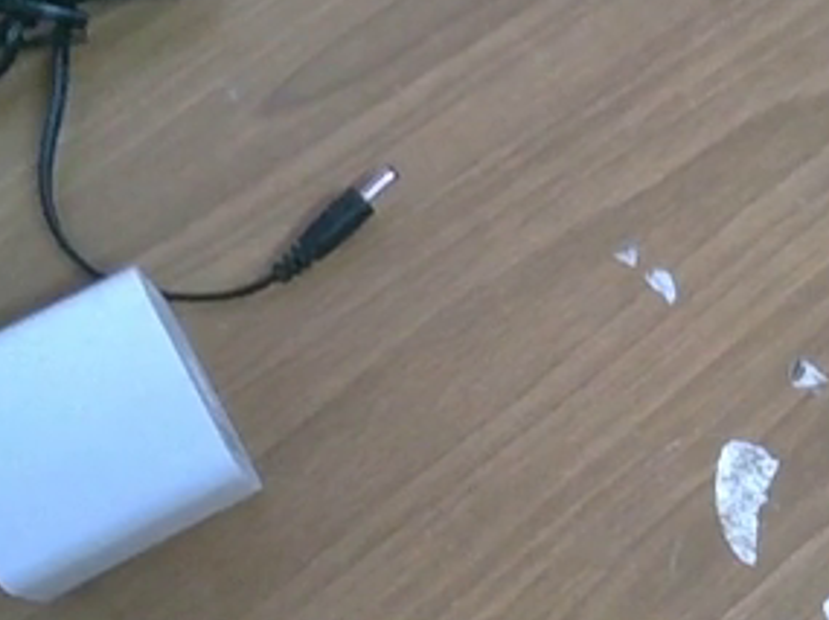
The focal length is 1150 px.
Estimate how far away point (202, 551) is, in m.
0.246
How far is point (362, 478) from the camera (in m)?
0.251
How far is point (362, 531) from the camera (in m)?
0.249
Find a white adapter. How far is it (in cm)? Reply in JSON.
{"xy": [79, 435], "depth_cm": 22.1}
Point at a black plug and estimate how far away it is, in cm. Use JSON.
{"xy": [338, 222], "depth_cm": 25.6}
